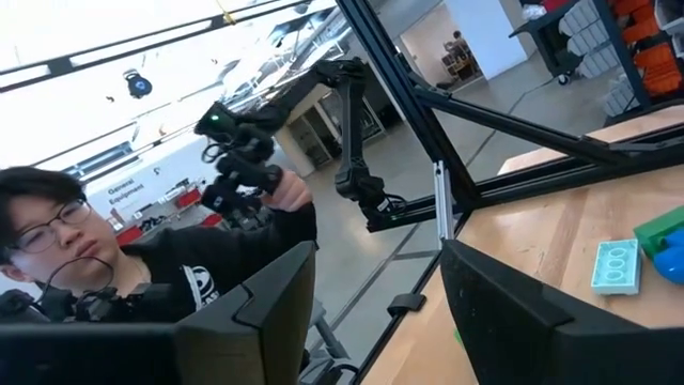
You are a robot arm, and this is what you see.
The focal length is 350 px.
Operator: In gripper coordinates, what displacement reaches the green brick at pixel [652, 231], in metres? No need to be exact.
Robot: 0.26 metres right, then 0.08 metres down, then 0.17 metres forward
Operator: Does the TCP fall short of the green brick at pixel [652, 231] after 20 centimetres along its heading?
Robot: No
